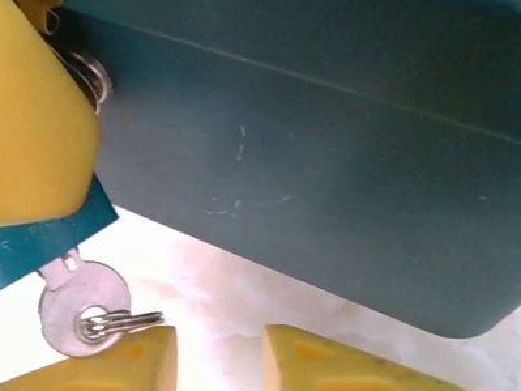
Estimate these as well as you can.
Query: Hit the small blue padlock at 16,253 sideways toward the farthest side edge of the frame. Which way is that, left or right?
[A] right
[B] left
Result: A
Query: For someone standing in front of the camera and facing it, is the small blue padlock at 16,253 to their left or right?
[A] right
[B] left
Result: A
